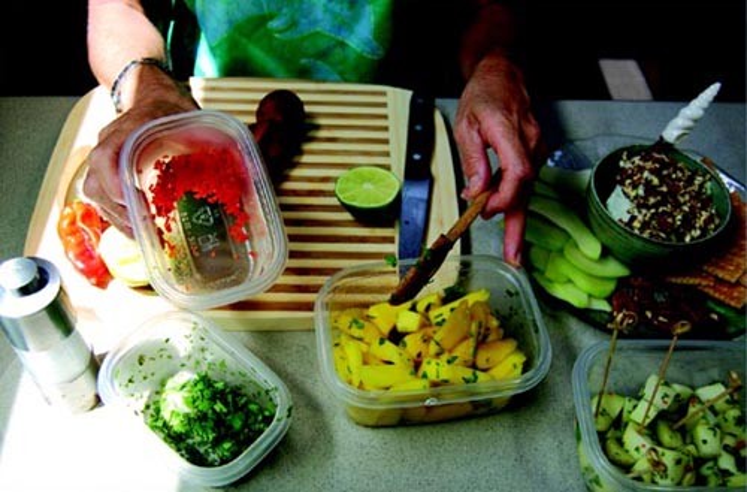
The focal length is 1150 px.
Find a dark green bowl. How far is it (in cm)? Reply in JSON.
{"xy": [643, 244], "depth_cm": 94.3}
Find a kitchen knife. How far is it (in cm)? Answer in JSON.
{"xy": [417, 177], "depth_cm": 103.6}
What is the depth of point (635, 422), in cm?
88.0
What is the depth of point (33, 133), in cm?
107.9
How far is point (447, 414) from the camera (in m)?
0.904
